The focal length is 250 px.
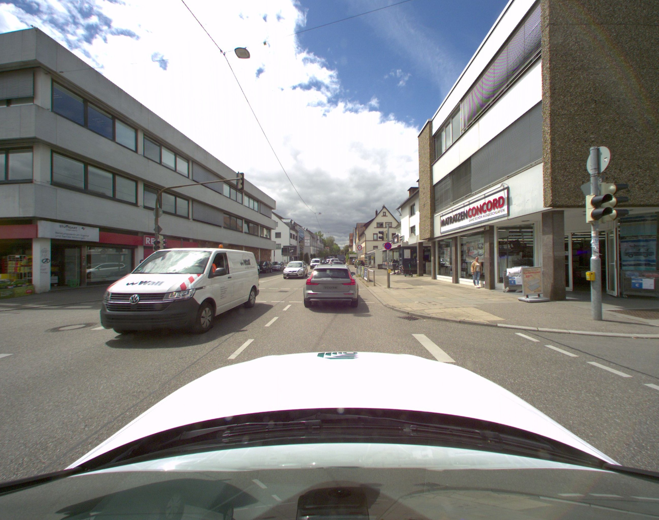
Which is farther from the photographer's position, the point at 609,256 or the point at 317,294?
the point at 609,256

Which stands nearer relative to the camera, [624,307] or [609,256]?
[624,307]

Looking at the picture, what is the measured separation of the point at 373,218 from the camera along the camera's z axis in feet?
197

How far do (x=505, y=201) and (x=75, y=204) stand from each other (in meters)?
20.5

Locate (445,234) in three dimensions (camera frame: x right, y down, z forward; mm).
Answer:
(6851, -1467, 15147)

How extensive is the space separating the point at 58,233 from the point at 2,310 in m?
5.31

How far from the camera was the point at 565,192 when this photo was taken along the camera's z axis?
23.7ft

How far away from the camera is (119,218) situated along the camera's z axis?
15256mm

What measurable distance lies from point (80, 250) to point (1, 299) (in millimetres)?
5816

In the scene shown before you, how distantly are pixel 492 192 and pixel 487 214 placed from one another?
2.95ft

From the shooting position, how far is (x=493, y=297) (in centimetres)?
899

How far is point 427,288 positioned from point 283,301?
283 inches

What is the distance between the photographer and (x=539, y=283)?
30.8 feet

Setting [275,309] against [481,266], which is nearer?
[275,309]

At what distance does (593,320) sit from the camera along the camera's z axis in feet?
18.1

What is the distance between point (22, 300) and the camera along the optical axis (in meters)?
10.1

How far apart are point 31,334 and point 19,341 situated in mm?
718

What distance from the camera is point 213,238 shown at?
2522 cm

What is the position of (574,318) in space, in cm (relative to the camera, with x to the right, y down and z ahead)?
(553, 136, 567)

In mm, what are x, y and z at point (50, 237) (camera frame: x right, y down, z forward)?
(-13806, -1038, 11995)

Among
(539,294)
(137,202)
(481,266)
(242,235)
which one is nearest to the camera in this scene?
(539,294)

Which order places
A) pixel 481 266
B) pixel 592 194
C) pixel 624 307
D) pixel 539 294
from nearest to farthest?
1. pixel 592 194
2. pixel 624 307
3. pixel 539 294
4. pixel 481 266

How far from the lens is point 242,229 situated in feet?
108
